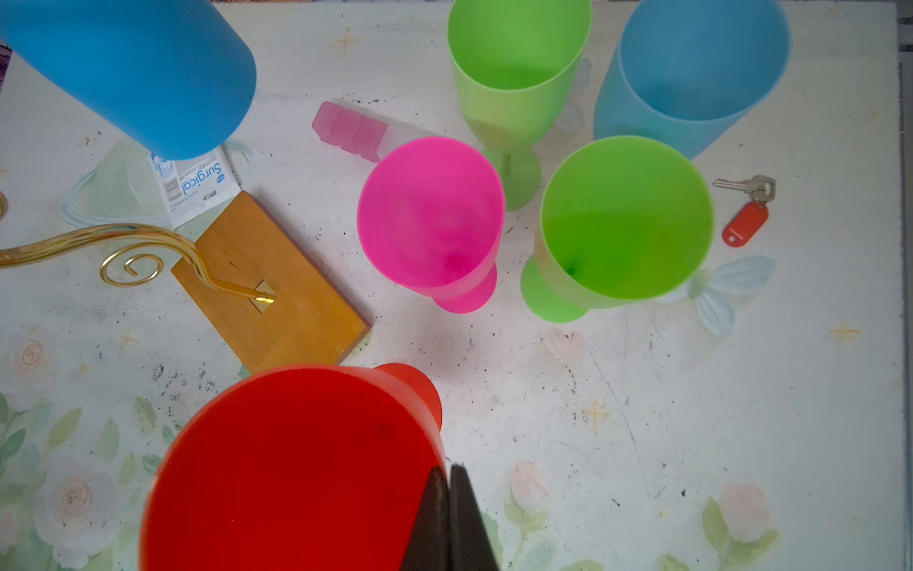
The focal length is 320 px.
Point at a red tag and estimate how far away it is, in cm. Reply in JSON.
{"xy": [749, 219], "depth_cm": 30.7}
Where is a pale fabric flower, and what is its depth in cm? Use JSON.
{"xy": [743, 506], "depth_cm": 28.1}
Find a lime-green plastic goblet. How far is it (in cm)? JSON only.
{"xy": [626, 222], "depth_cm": 21.8}
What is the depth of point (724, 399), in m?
0.29
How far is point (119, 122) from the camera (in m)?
0.16
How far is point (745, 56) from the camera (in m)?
0.18
